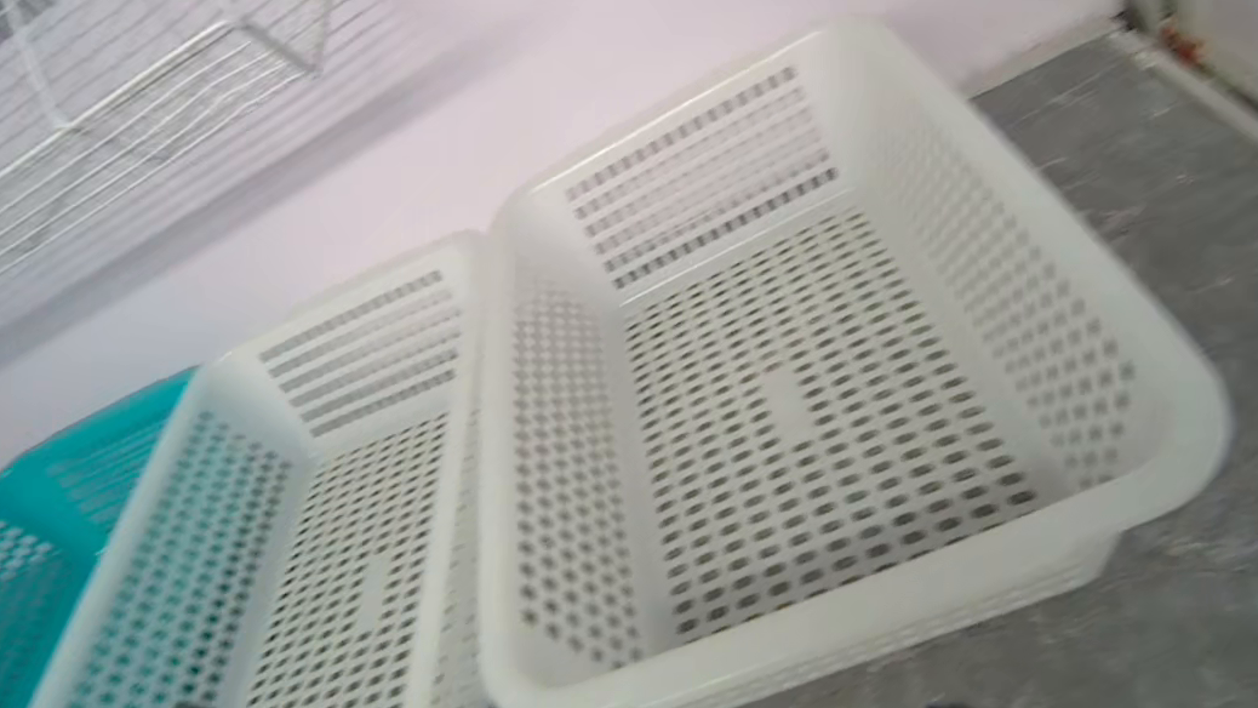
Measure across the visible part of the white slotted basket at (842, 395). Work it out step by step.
Real span ≈ 26.4 cm
Opposite edges: (484, 472), (1106, 251)
Apparent span = sqrt((1106 - 484)^2 + (472 - 251)^2) = 660 px
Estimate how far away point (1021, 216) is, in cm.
32.8
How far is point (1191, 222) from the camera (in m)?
0.399
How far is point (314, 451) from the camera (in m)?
0.637
